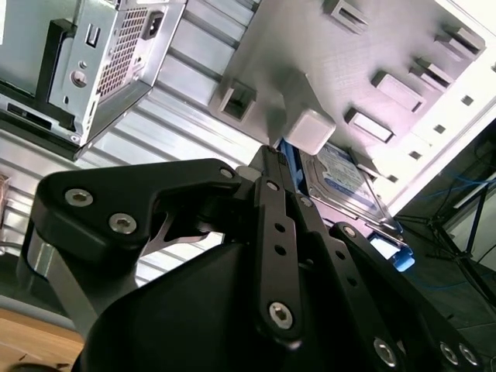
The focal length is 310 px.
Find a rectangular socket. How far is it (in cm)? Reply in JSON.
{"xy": [384, 81], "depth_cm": 31.7}
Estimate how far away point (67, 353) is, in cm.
85.7
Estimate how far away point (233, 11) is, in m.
0.303
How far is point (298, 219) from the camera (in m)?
0.114
